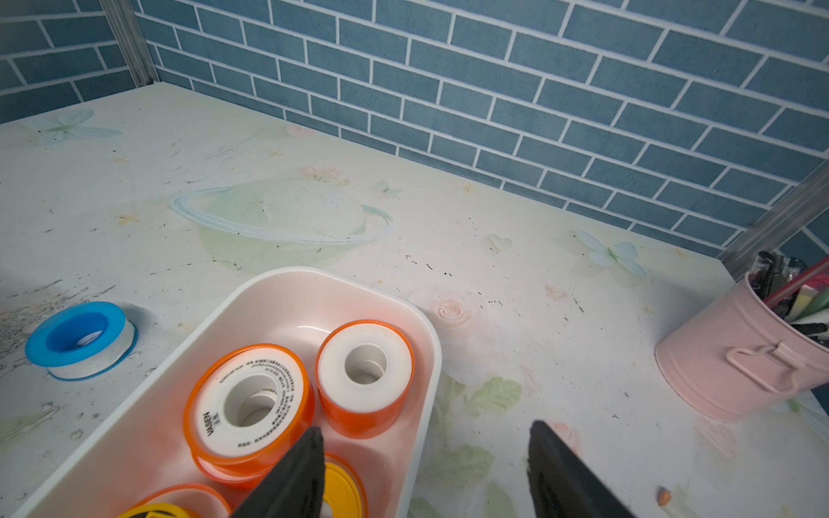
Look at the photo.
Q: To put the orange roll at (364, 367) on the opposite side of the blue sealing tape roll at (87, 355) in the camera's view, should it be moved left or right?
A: left
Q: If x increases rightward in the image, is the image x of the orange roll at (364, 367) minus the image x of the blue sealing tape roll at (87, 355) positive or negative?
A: positive
